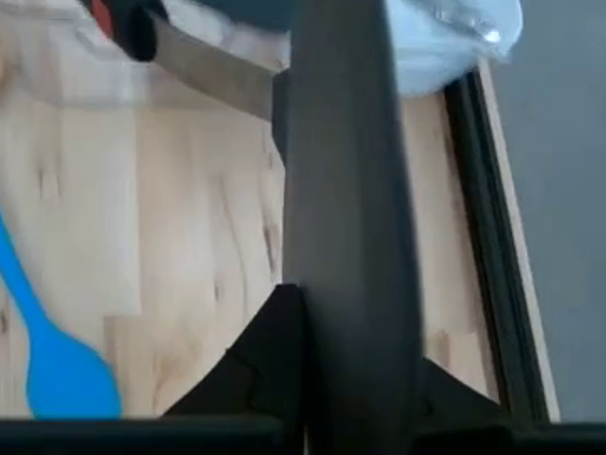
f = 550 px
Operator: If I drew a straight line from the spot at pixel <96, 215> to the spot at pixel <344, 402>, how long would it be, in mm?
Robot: 270
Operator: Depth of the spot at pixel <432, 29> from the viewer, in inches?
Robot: 13.2
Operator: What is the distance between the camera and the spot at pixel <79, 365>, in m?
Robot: 0.287
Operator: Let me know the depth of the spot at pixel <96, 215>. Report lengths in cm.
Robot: 31.1
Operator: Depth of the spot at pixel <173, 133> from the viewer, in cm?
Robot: 34.0
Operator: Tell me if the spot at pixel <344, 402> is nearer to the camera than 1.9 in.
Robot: No
